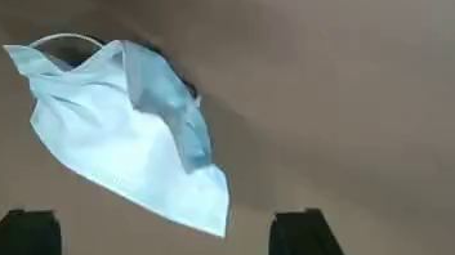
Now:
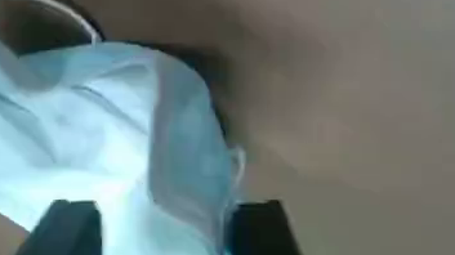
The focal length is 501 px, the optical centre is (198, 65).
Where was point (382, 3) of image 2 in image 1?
[253, 15]
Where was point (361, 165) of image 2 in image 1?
[273, 115]
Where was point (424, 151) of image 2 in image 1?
[306, 100]
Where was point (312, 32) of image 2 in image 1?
[223, 36]
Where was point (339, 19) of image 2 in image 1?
[235, 27]
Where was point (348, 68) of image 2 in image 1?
[247, 54]
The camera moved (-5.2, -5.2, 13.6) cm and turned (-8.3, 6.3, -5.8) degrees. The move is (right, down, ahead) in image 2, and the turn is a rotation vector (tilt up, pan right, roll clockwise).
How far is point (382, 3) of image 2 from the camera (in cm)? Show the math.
In image 1: (253, 15)
Lens distortion: small
With the camera's turn undone = (253, 15) rotated by (8.3, -6.3, 5.8) degrees = (207, -56)
Parallax in x = 207 - 382 = -175 px
Pixels from centre = 207 - 198 = 9 px
Depth = (focal length * move right - pixels from centre * move ahead) / parallax = (501 * (-5.2) - 9 * 13.6) / (-175) = (-2605.2 - 122.4) / (-175) = -2727.6 / (-175) = 15.6 cm
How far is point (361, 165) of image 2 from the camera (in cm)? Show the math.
In image 1: (273, 115)
Lens distortion: small
With the camera's turn undone = (273, 115) rotated by (8.3, -6.3, 5.8) degrees = (215, 47)
Parallax in x = 215 - 361 = -146 px
Pixels from centre = 215 - 198 = 17 px
Depth = (focal length * move right - pixels from centre * move ahead) / parallax = (501 * (-5.2) - 17 * 13.6) / (-146) = (-2605.2 - 231.2) / (-146) = -2836.4 / (-146) = 19.4 cm
